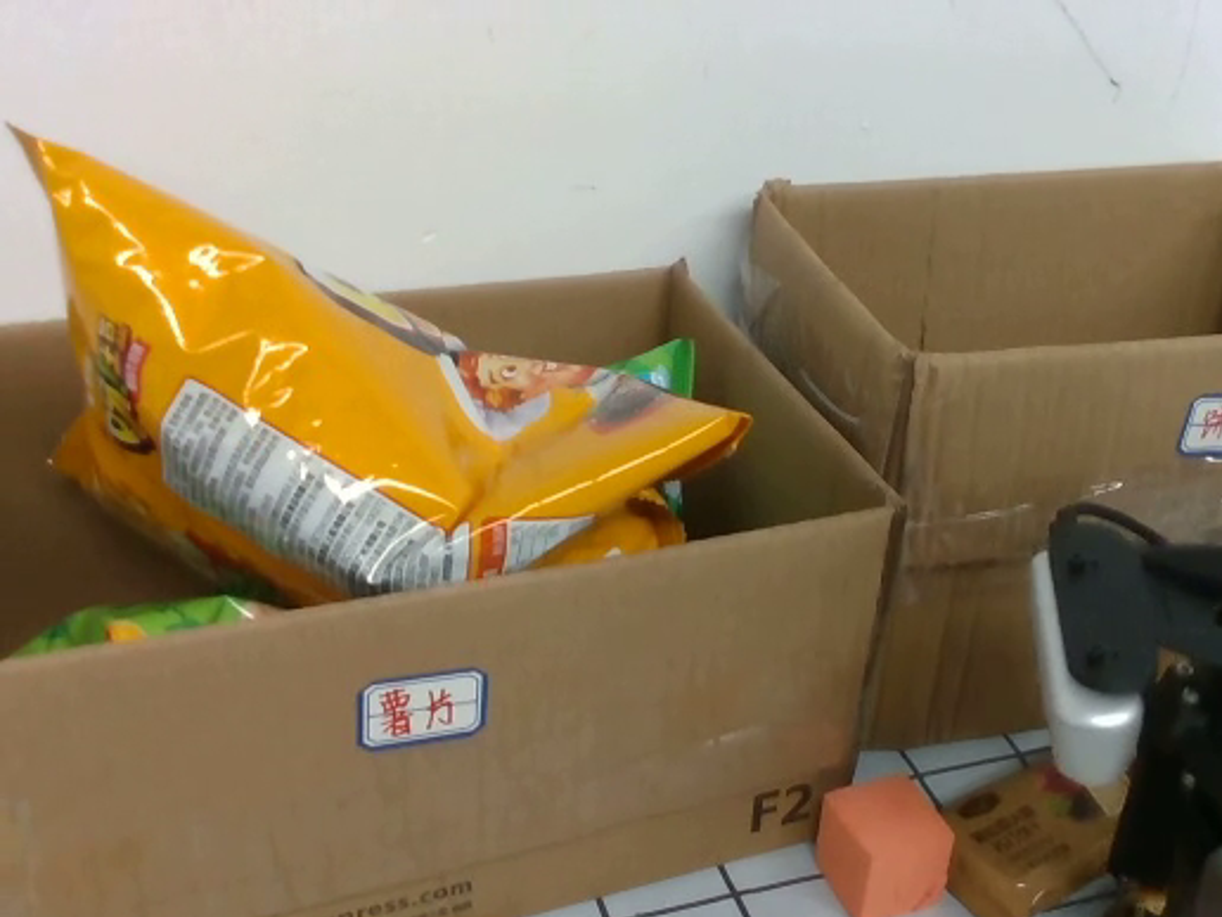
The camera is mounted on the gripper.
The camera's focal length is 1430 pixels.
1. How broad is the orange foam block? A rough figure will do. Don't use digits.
five centimetres
